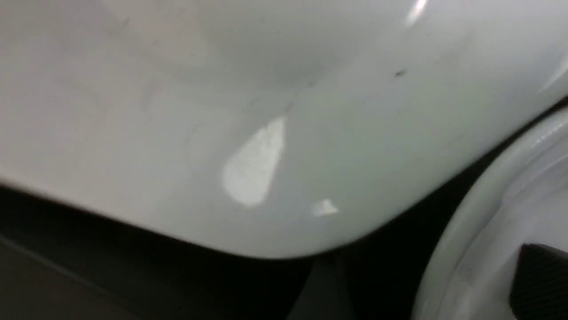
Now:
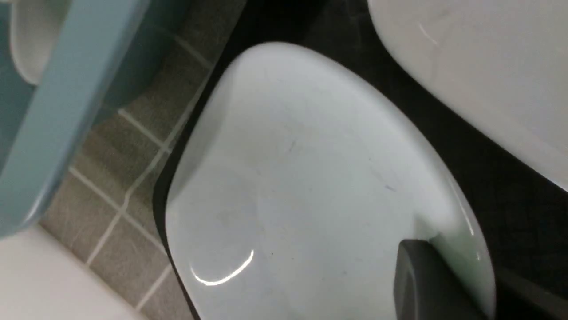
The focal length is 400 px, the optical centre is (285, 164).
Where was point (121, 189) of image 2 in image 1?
out of view
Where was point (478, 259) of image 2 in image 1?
moved
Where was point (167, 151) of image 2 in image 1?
out of view
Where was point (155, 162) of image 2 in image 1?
out of view
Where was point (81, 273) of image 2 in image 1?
out of view
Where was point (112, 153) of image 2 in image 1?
out of view
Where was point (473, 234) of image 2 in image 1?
moved
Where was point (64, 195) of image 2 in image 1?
out of view
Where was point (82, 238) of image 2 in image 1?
out of view
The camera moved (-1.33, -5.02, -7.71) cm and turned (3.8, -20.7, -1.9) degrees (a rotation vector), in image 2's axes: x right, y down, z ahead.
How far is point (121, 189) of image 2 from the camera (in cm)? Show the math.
Same point in image 1: out of view, so can't triangulate
Depth by eye ≈ 20.2 cm
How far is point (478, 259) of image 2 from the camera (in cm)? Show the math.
Same point in image 1: it moved, so can't triangulate
Depth by eye ≈ 9.5 cm
